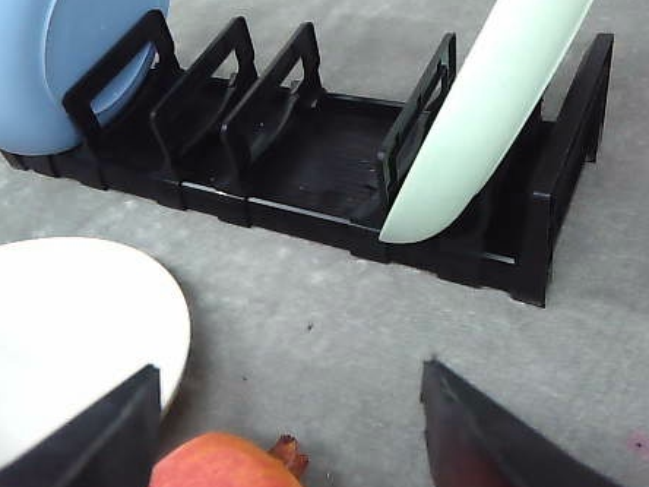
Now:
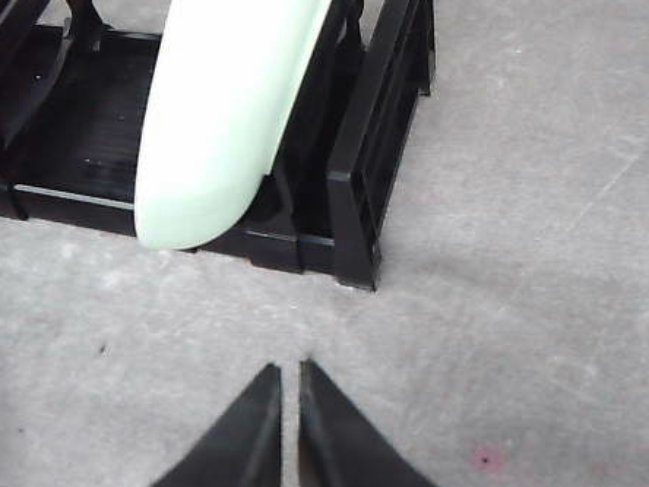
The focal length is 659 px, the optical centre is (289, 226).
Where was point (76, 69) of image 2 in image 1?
[297, 119]
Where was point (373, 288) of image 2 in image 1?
[542, 305]
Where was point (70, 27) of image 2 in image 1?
[298, 87]
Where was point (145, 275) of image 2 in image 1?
[345, 277]
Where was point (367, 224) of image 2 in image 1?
[549, 247]
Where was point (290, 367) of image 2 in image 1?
[468, 357]
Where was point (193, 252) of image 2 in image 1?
[387, 262]
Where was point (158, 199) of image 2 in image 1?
[418, 187]
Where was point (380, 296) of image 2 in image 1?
[548, 311]
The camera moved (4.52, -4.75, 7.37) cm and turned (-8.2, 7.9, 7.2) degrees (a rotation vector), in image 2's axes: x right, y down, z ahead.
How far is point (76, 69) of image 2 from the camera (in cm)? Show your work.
Same point in image 1: (297, 119)
Lens distortion: small
With the camera's turn undone = (297, 119) rotated by (8.2, -7.9, -7.2) degrees = (184, 23)
Disparity in x = 184 - 76 = 108 px
Pixels from centre = 184 - 289 = -105 px
Depth = (focal length * move right - pixels from centre * move ahead) / disparity = (659 * 4.52 - (-105) * 7.37) / 108 = (2978.68 - (-773.85)) / 108 = 3752.53 / 108 = 34.7 cm
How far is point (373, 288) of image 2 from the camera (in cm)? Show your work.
Same point in image 1: (542, 305)
Lens distortion: small
With the camera's turn undone = (542, 305) rotated by (8.2, -7.9, -7.2) degrees = (443, 184)
Disparity in y = 184 - 288 = -104 px
Pixels from centre = 184 - 226 = -42 px
Depth = (focal length * move down - pixels from centre * move ahead) / disparity = (659 * (-4.75) - (-42) * 7.37) / (-104) = (-3130.25 - (-309.54)) / (-104) = -2820.71 / (-104) = 27.1 cm
